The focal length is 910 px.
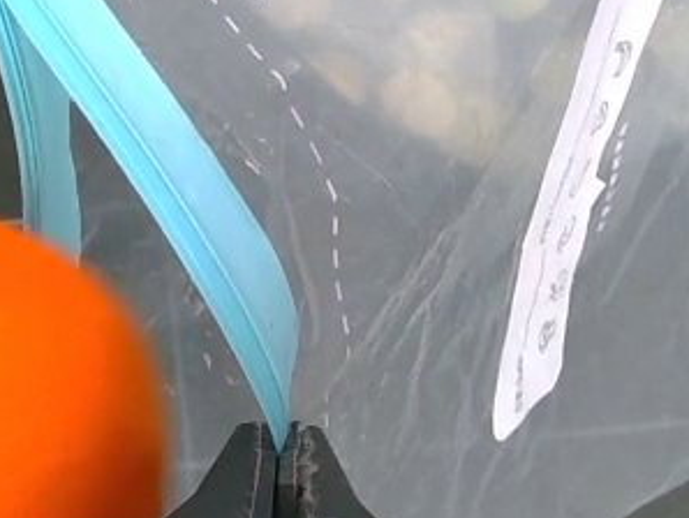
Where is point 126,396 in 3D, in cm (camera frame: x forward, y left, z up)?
(12.0, 2.9, -1.9)

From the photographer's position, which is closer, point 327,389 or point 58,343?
point 58,343

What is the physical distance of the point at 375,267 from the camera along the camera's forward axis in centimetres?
35.2

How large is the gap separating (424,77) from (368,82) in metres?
0.021

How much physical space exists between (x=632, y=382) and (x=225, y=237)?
0.254 meters

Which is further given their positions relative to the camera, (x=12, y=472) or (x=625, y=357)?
(x=625, y=357)

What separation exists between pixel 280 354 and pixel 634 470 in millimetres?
254

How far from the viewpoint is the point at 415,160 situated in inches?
13.92

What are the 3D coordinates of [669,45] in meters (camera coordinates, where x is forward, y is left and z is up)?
(0.352, -0.121, 0.079)

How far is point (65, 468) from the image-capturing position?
0.108 meters

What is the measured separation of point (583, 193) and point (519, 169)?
0.085 feet

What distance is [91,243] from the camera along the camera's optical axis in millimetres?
361

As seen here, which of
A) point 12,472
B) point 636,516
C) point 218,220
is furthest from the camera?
point 636,516

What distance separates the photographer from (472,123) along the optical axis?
1.156ft

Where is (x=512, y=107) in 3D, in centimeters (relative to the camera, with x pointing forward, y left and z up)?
(35.2, -6.3, 5.6)

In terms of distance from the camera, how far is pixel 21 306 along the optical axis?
0.115 meters

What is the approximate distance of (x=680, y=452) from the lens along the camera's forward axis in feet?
1.146

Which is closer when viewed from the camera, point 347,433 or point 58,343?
point 58,343

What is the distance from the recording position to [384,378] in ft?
1.148

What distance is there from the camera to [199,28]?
14.14 inches

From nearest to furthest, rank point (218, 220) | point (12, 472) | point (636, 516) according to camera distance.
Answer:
point (12, 472), point (218, 220), point (636, 516)

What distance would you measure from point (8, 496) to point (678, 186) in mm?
304

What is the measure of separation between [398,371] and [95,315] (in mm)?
238
